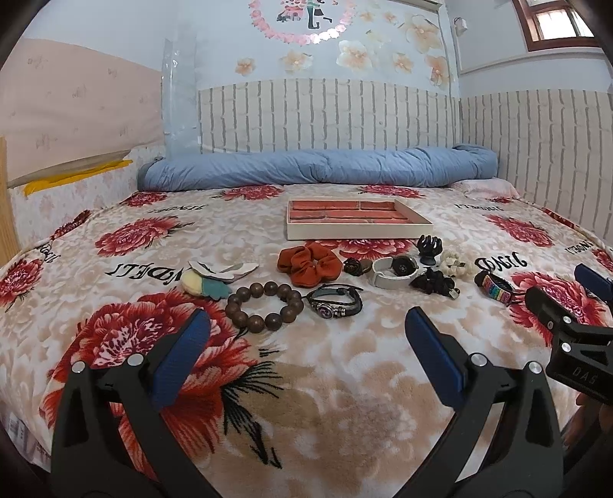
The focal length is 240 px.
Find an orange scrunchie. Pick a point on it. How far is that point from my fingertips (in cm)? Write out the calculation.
Where the fingertips would meet: at (305, 305), depth ≈ 13.1 cm
Orange scrunchie: at (294, 261), depth ≈ 33.6 cm
Forward = object depth − fingertip depth = 33.6 − 13.1 = 20.5 cm
Right of the fingertips ≈ -1.6 cm
Down from the fingertips ≈ -0.9 cm
Total distance = √(forward² + right² + down²) = √(20.5² + (-1.6)² + (-0.9)²) = 20.6 cm
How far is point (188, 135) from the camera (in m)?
1.312
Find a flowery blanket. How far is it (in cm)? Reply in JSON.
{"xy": [318, 407], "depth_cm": 15.1}
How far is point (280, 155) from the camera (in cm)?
108.1
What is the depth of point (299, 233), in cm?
47.3
